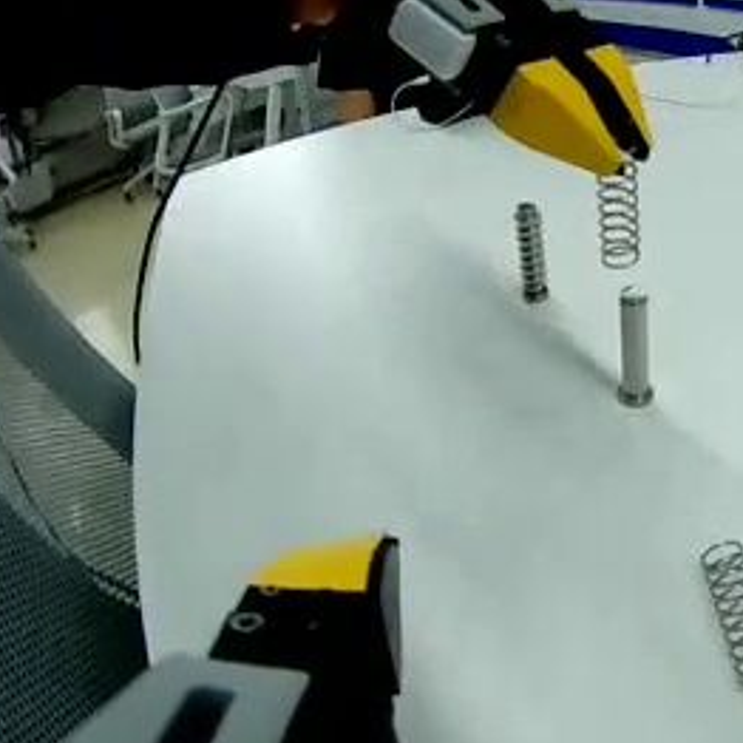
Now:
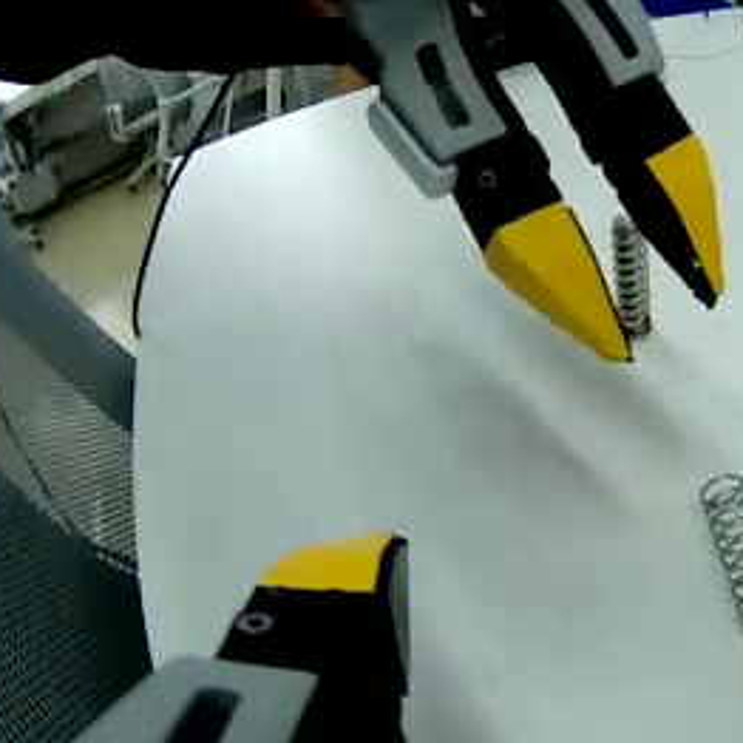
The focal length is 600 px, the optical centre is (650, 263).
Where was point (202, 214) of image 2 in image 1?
[198, 238]
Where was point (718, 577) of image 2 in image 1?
[716, 637]
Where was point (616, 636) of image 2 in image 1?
[619, 692]
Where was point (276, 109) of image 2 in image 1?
[275, 130]
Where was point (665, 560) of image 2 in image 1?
[665, 620]
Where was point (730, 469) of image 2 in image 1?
[730, 534]
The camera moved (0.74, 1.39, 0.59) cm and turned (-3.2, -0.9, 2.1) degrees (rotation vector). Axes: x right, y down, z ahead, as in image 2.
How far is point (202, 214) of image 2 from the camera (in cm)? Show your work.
Same point in image 1: (198, 238)
Lens distortion: too large to triangulate
Depth by eye ~ 41.7 cm
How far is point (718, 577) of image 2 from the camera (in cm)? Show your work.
Same point in image 1: (716, 637)
Lens distortion: too large to triangulate
Depth by eye ~ 16.8 cm
